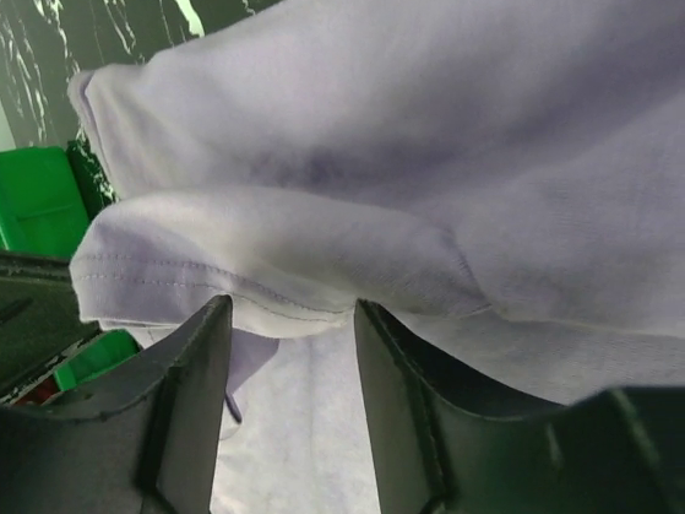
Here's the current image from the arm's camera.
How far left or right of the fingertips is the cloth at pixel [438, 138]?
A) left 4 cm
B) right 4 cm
B) right 4 cm

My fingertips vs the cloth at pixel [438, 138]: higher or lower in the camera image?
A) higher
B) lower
B) lower

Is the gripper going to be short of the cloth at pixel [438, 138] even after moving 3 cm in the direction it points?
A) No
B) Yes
A) No

